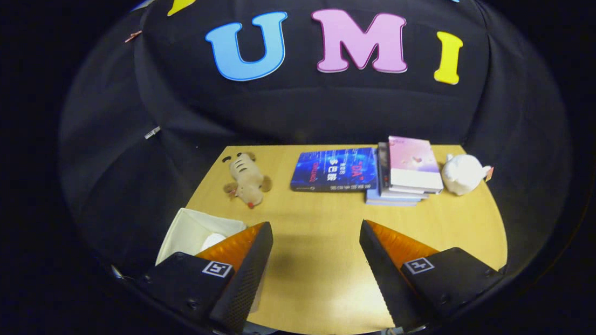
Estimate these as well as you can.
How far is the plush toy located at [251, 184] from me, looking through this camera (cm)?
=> About 56.4 centimetres.
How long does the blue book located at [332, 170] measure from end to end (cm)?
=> About 28.1 centimetres.
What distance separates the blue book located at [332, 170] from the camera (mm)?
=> About 576 millimetres.
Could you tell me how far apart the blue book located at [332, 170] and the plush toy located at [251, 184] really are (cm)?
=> About 27.9 centimetres.
